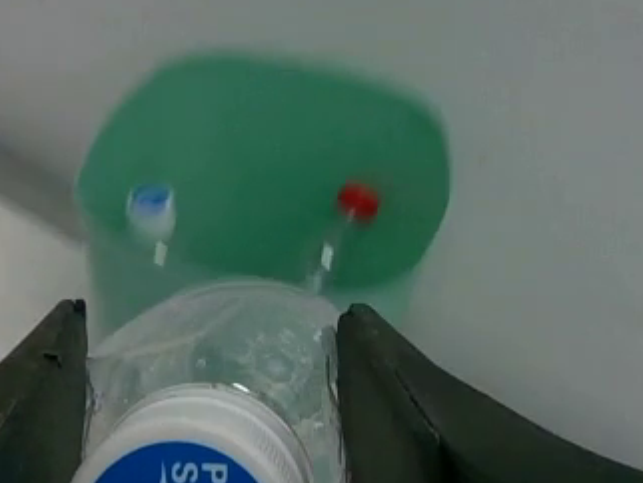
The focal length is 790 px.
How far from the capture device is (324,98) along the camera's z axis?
0.564 meters

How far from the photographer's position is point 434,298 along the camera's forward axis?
26.37 inches

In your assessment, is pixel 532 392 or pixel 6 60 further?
pixel 6 60

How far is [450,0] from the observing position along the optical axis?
1.690ft

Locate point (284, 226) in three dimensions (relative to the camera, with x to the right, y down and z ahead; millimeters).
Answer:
(-31, -12, 639)

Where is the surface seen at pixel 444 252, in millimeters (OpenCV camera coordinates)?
(95, 8, 637)

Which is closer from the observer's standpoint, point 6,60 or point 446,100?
point 446,100

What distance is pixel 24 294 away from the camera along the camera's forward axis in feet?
2.253

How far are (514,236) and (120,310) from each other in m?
0.296

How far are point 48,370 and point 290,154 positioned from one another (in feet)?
1.644

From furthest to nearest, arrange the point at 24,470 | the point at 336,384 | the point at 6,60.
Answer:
the point at 6,60
the point at 336,384
the point at 24,470

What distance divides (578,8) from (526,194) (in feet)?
0.459

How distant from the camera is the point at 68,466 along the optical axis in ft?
0.360

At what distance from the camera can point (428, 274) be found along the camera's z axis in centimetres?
65.7

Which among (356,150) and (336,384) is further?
(356,150)

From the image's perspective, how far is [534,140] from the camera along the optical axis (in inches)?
21.44

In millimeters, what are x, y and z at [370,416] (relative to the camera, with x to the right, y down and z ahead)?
(7, 24, 113)

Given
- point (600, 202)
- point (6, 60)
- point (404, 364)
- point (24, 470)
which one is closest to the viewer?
point (24, 470)

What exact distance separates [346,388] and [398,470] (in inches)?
1.44

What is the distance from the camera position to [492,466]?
0.076 m

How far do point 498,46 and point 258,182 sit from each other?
0.685ft

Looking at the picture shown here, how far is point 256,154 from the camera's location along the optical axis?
60.3cm

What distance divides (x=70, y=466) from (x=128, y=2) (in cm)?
60.1
